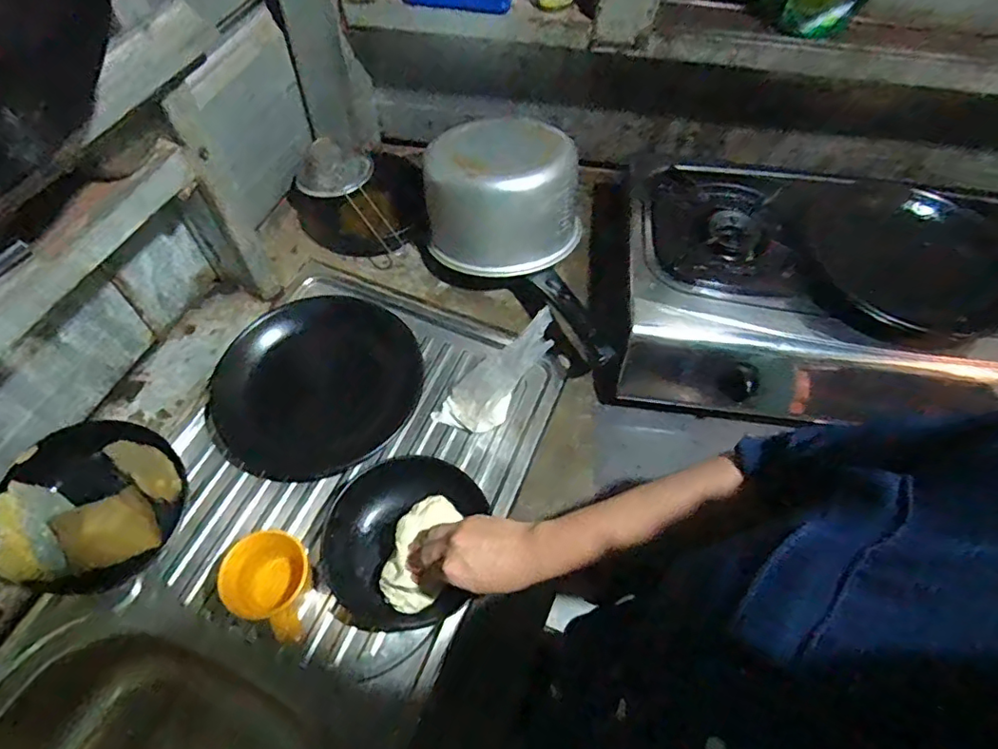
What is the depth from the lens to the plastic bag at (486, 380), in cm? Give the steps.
Edges: (434, 420), (548, 306)
True span across the line of sight ~ 19.3 cm
Apparent span = sqrt((548 - 434)**2 + (420 - 306)**2) = 161 px
Focal length ~ 550 px
Distance from the camera = focal length * true span / apparent span = 550 * 19.3 / 161 = 65.9 cm
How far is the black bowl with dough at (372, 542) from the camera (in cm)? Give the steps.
Edges: (404, 455), (404, 631)
True span across the line of sight ~ 18.8 cm
Apparent span = 631 - 455 = 176 px
Distance from the camera = focal length * true span / apparent span = 550 * 18.8 / 176 = 58.8 cm
